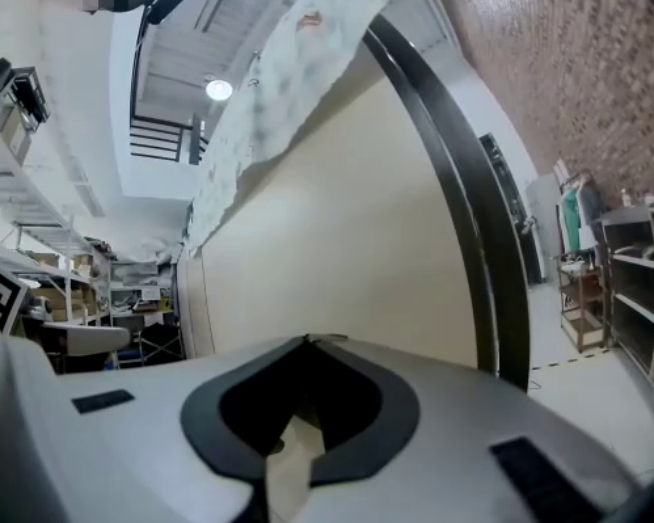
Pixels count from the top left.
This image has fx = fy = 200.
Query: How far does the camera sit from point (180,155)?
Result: About 236.8 cm.
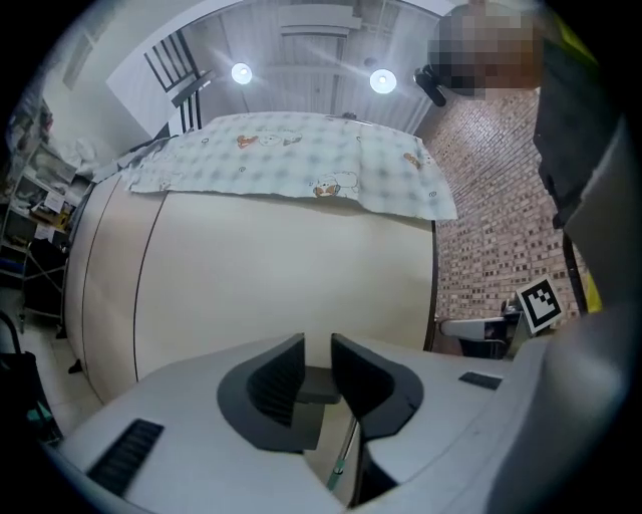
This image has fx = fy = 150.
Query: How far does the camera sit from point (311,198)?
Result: About 37.8 cm.
